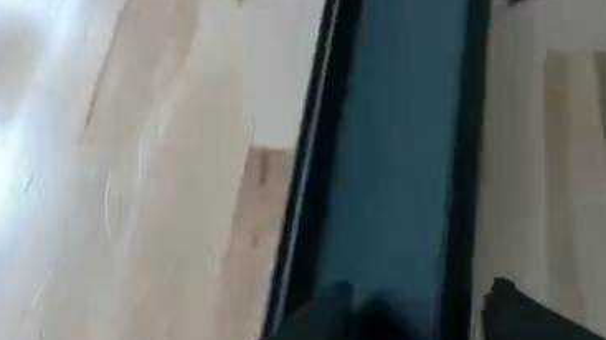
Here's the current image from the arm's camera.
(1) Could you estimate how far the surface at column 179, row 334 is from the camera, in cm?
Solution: Around 22.1 centimetres.
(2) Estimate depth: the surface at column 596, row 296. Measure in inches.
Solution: About 7.3 inches from the camera.
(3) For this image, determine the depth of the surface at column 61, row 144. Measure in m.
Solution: It's about 0.285 metres away.
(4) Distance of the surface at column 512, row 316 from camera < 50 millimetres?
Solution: nope
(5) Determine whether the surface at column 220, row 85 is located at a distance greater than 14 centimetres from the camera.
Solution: yep
